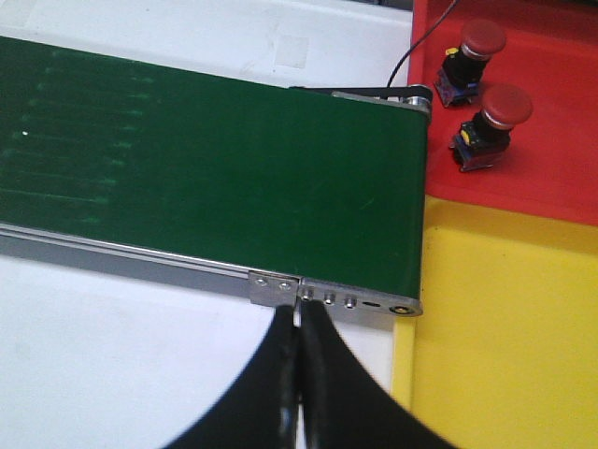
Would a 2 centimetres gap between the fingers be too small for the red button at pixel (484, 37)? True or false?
true
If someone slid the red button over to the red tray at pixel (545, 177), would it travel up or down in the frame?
down
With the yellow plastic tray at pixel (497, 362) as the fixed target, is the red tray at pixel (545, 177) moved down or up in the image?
down
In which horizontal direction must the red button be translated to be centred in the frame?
left
